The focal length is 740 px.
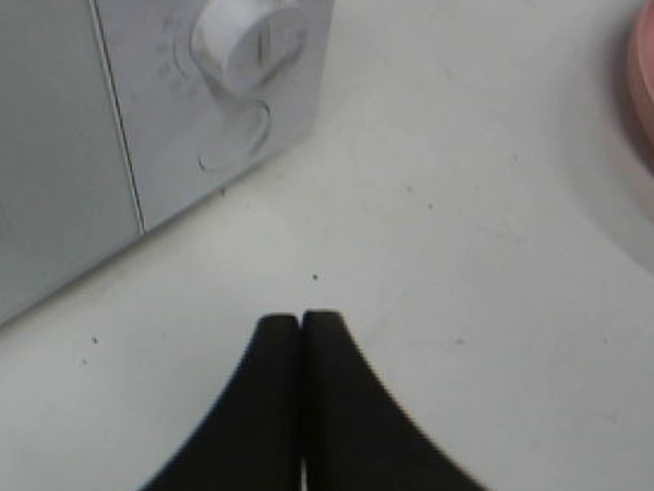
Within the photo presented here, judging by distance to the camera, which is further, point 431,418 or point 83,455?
point 431,418

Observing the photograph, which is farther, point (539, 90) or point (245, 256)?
point (539, 90)

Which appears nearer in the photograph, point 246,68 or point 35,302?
point 246,68

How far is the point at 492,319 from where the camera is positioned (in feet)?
1.066

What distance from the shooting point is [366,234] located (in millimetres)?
340

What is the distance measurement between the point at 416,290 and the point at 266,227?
0.073m

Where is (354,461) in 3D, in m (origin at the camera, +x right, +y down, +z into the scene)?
(0.003, 0.022, 0.078)

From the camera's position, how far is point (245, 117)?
0.313 m

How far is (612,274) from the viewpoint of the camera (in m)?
0.344

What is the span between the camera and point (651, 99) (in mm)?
355

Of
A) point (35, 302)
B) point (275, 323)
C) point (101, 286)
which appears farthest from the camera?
point (101, 286)

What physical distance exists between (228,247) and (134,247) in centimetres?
4.1

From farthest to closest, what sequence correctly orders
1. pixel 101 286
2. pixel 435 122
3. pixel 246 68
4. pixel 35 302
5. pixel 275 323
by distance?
pixel 435 122 → pixel 101 286 → pixel 35 302 → pixel 246 68 → pixel 275 323

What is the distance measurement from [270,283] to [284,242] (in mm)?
21

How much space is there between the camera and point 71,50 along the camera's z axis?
0.214 metres

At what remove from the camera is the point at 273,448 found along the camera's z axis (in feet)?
0.267

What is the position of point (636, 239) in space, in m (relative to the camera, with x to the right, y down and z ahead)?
(0.145, -0.003, 0.355)

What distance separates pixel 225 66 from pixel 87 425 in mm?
145

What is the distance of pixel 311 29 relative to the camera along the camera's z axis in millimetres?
309

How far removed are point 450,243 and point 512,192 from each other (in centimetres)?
4.5

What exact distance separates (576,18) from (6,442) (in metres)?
0.368

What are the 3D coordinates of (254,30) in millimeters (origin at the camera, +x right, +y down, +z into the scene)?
(-25, -73, 249)

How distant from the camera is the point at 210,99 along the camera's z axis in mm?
287
